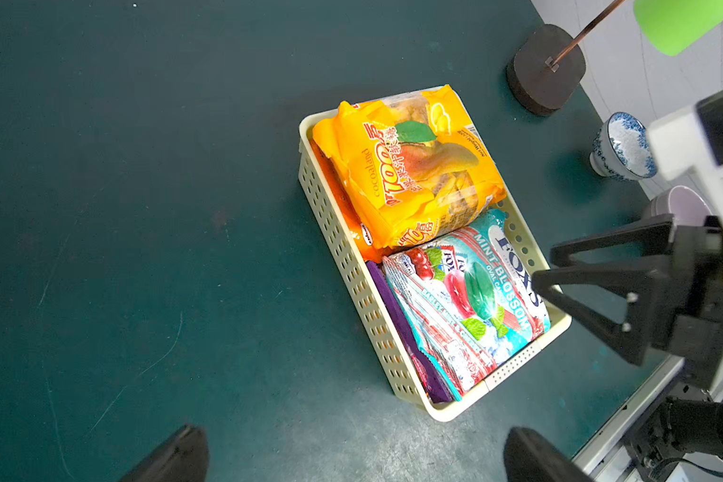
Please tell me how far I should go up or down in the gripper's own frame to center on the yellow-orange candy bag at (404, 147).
It's 4.6 cm up in the gripper's frame.
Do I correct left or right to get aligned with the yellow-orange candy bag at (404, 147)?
Right, as far as I can tell.
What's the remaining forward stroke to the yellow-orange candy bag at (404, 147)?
About 24.6 cm along the axis.
